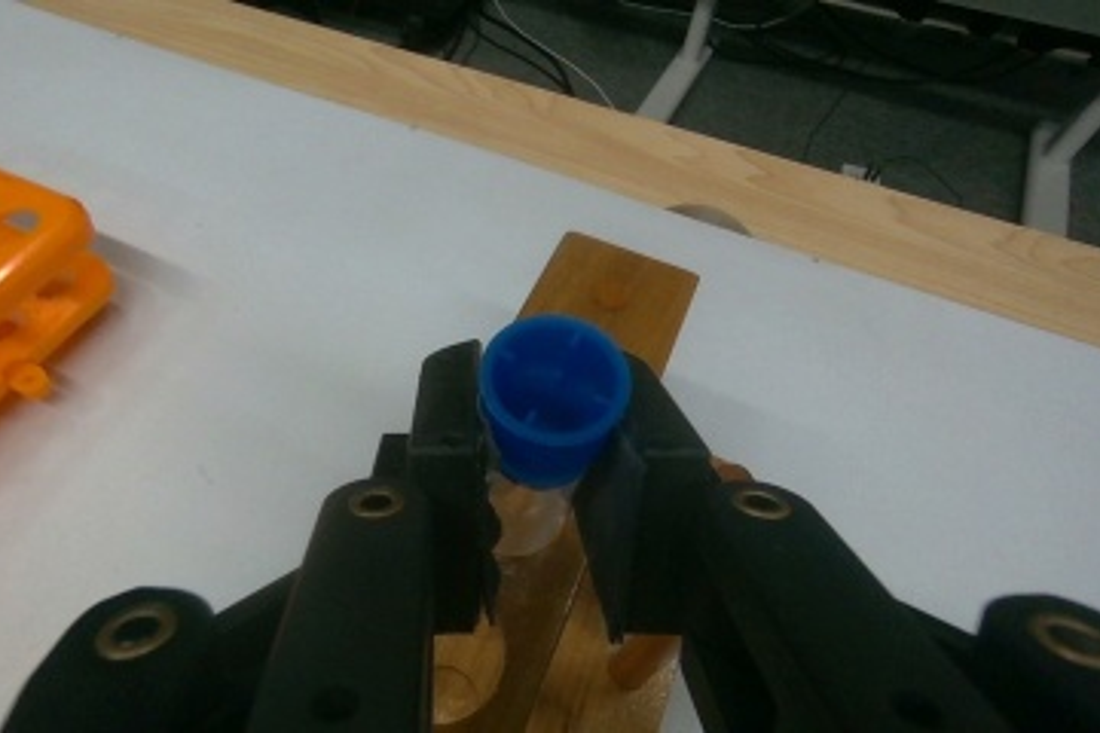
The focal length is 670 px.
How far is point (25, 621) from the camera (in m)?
0.191
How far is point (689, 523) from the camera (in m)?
0.075
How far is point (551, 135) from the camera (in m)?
0.371
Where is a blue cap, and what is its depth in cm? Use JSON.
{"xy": [557, 374], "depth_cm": 8.9}
